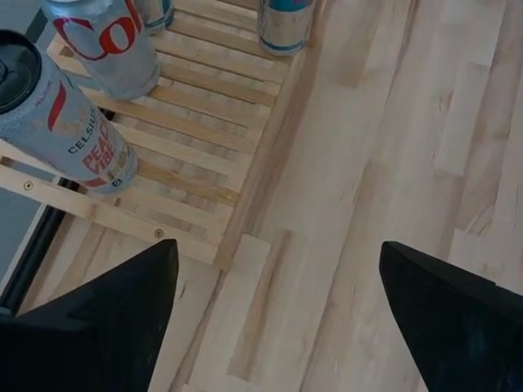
<question>To separate the silver can at [156, 20] from the gripper, is it good advice to move the silver can at [156, 20] toward the camera image's right?</question>
<answer>No.</answer>
<question>If the blue can at [281, 32] tows the silver can at [156, 20] behind it, which way is the pair heading in the image, right or left?</question>
<answer>Right.</answer>
